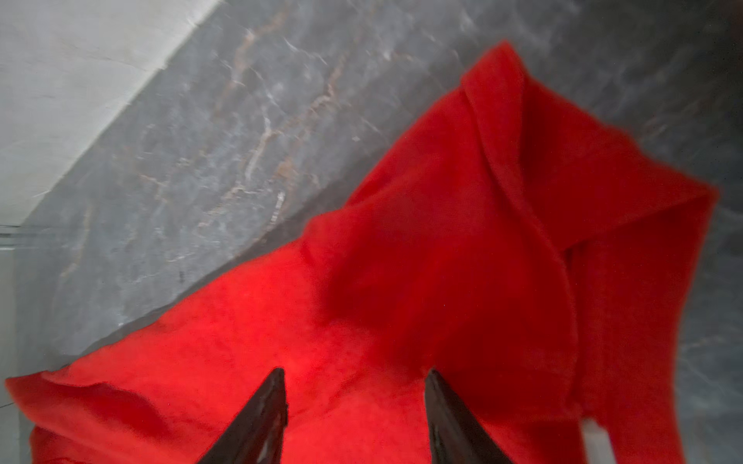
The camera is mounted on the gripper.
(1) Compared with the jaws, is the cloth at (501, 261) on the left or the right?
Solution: right
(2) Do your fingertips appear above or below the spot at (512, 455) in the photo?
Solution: above
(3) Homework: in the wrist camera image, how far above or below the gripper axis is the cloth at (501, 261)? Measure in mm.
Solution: up by 38
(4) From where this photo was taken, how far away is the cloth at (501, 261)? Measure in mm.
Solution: 91
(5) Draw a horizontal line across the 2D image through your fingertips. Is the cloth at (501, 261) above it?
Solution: yes
